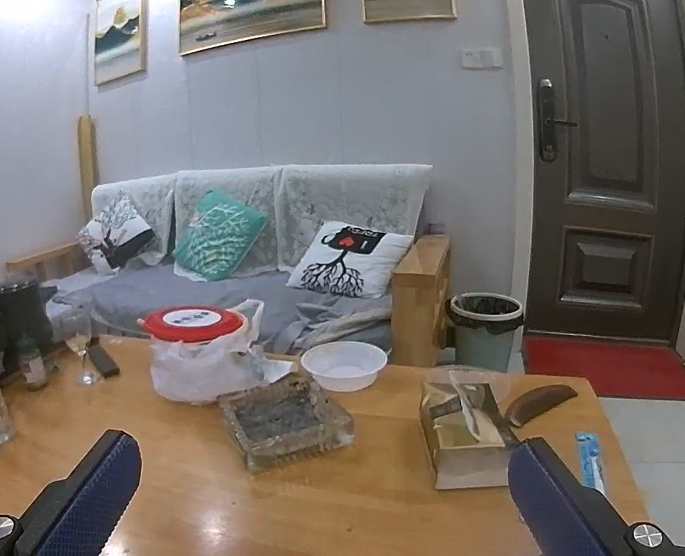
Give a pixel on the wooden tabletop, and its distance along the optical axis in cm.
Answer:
(252, 540), 38.2 cm

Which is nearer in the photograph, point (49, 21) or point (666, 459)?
point (666, 459)

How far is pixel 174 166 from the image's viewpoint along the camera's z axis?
2142mm

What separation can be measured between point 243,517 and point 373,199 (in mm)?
1489

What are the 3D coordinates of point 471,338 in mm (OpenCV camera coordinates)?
(459, 210, 1513)

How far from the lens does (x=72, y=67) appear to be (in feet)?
6.75

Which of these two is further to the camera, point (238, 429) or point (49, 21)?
point (49, 21)

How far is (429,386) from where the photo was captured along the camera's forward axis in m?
0.57

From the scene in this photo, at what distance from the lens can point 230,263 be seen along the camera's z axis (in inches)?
72.23

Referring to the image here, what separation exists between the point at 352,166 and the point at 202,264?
76.5 centimetres

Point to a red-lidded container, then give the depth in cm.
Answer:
[195,324], 68.6 cm

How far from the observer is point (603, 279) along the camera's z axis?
189.4 centimetres

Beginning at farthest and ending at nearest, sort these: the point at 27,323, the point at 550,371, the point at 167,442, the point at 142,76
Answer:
the point at 142,76, the point at 550,371, the point at 27,323, the point at 167,442

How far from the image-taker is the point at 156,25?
1.98 meters

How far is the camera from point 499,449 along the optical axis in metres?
0.43

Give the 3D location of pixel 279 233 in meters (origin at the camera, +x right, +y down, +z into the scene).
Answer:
(-0.274, -0.197, 1.911)

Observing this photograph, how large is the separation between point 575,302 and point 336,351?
165.5 centimetres

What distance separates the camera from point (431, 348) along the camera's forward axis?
124.2cm

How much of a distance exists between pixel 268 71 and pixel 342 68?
360 millimetres

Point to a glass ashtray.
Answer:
(288, 422)
